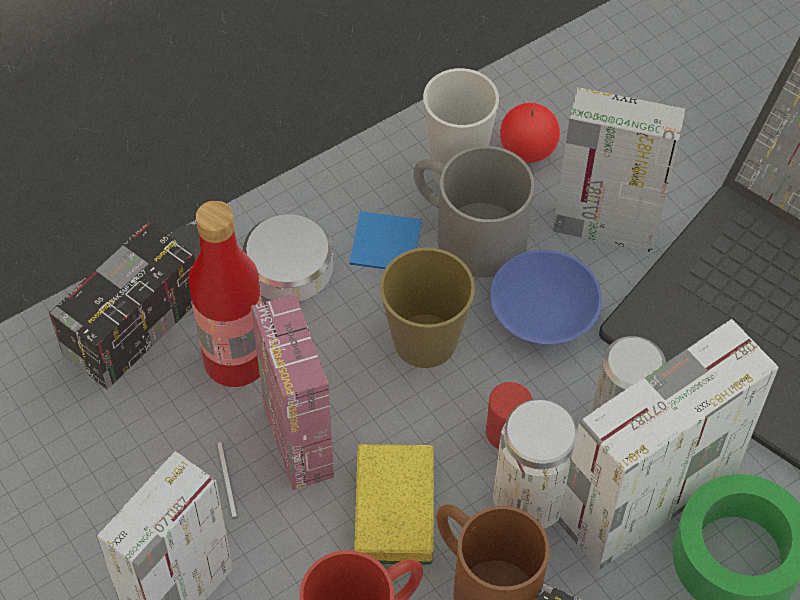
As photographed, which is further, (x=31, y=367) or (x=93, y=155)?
(x=93, y=155)

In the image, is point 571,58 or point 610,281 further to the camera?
point 571,58

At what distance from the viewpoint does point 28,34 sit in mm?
1662

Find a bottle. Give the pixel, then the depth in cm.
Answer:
(224, 299), 142.0 cm

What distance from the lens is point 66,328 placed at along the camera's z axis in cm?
149.1

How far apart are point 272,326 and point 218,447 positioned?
0.580ft

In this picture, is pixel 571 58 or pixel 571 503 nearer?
pixel 571 503

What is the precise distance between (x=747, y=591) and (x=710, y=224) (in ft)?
1.301

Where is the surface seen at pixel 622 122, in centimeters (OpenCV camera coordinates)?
(19.7, -15.7, 148.5)

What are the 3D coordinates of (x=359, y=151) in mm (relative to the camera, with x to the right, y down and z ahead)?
(-41, -149, 1688)

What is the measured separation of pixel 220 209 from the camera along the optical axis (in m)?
1.366

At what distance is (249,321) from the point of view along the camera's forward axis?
4.790ft

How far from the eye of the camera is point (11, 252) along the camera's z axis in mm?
1904

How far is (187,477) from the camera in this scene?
1299 millimetres

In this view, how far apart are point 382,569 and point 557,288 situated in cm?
38.5

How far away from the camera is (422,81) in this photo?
2.145 meters

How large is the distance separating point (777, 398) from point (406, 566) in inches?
15.81

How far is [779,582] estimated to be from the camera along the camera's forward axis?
4.567 feet
